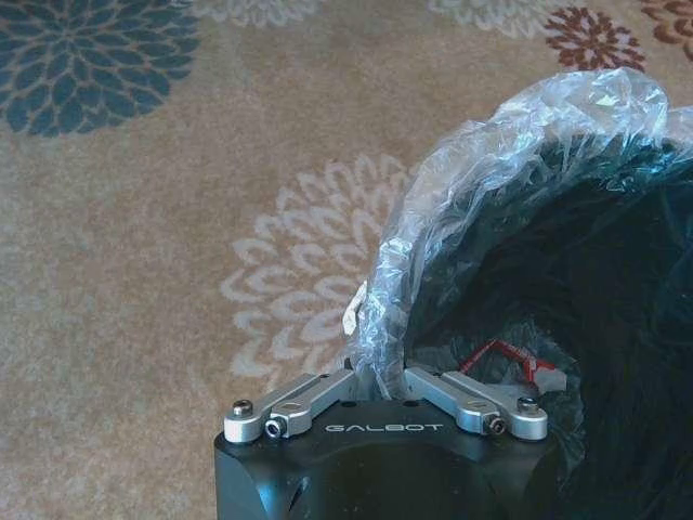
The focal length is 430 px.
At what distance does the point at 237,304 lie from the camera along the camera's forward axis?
0.53m

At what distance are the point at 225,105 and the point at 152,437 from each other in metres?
0.47

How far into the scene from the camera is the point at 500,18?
823mm

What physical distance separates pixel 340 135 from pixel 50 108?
41.3cm

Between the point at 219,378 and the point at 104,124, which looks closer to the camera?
the point at 219,378

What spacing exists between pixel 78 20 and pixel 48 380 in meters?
0.56

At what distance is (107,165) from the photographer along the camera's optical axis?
577 mm

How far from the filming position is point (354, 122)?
0.67m

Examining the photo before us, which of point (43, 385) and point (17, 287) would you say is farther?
point (17, 287)

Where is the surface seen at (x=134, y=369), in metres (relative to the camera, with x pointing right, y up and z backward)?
(-0.244, -0.118, -0.484)

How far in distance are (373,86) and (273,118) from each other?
18.0cm

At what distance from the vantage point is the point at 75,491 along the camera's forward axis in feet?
1.42

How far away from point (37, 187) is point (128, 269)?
169 mm

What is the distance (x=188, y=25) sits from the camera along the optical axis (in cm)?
69.4

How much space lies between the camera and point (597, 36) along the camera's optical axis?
84.9cm

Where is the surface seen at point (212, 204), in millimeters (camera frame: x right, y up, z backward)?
(-184, 85, -578)

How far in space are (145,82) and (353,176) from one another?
344mm

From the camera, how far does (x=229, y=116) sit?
63.8 centimetres

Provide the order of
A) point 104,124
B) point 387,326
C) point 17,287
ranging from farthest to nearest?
point 104,124
point 17,287
point 387,326

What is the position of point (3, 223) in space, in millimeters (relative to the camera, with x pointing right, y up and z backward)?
(-427, 53, -524)

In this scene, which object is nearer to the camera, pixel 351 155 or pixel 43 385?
pixel 43 385

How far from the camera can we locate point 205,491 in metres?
0.45

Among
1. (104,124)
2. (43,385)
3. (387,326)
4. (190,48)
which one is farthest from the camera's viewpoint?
(190,48)
